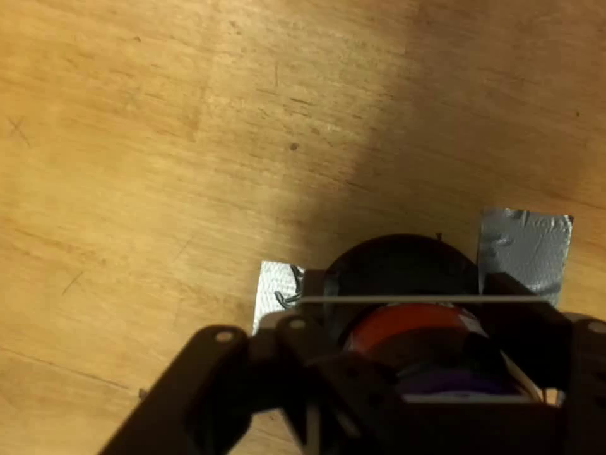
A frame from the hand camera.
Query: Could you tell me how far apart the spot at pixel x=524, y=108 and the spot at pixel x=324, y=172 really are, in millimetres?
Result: Approximately 110 millimetres.
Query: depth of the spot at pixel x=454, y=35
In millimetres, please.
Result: Approximately 237 millimetres.
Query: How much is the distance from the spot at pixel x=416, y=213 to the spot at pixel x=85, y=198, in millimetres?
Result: Approximately 184 millimetres.
